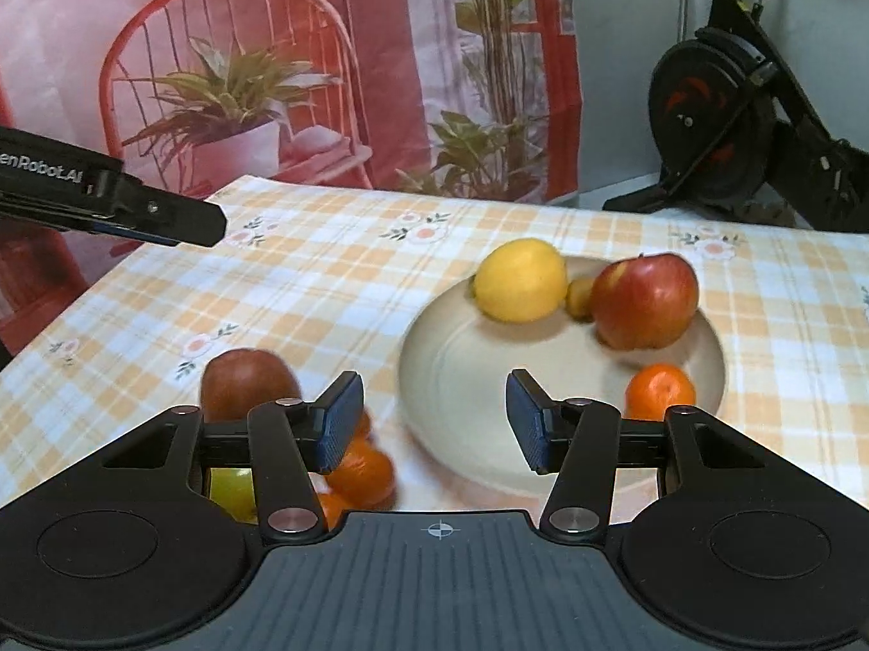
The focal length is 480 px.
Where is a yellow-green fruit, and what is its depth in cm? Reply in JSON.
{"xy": [232, 489], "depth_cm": 19.7}
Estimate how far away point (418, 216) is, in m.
0.488
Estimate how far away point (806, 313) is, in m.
0.282
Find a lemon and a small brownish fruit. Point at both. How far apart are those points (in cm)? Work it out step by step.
Lemon: pixel (520, 277), depth ≈ 29.8 cm
Small brownish fruit: pixel (579, 298), depth ≈ 31.0 cm
Difference in the image plane ≈ 4.5 cm
Depth difference = 31.0 − 29.8 = 1.2 cm
Distance = √(difference in the image plane² + depth difference²) = √(4.5² + 1.2²) = 4.7 cm
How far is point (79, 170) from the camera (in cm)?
11.7
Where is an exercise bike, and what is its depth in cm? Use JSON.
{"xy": [745, 128], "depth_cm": 99.9}
